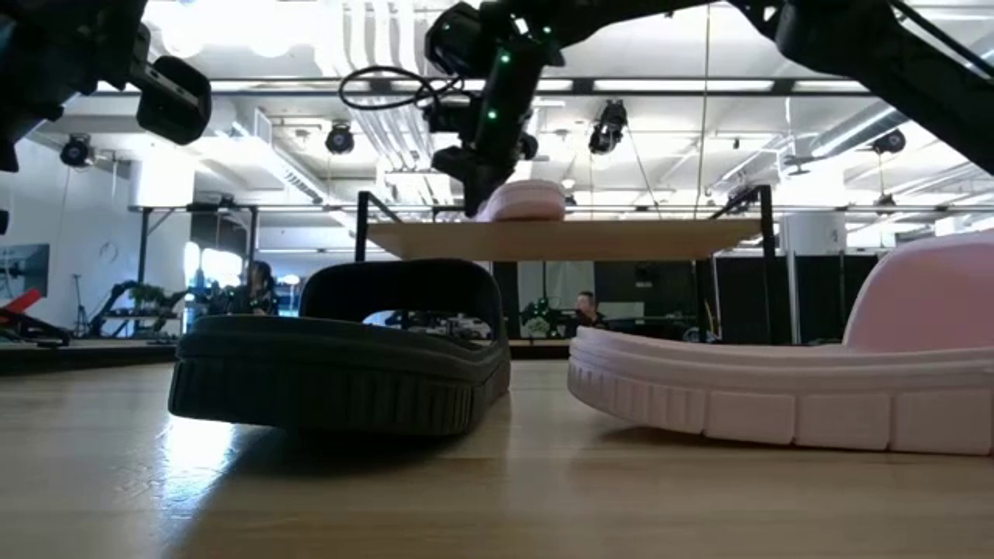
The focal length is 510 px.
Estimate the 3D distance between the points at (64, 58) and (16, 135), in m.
0.095
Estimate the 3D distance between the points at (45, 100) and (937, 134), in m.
0.694
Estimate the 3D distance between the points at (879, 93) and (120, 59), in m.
0.597
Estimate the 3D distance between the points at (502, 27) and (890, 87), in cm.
36.5
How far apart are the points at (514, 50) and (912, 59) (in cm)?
34.0
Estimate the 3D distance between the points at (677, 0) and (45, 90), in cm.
53.2
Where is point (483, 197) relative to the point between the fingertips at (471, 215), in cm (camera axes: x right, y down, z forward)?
1.7, -1.6, -3.5
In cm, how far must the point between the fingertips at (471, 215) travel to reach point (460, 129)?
11.1
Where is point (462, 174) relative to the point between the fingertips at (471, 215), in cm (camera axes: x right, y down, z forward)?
-0.3, -2.6, -12.4
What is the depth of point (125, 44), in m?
0.336
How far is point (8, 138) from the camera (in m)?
0.391
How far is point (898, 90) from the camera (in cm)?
42.2
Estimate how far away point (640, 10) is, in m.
0.512
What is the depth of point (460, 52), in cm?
54.9
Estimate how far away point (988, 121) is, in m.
0.388
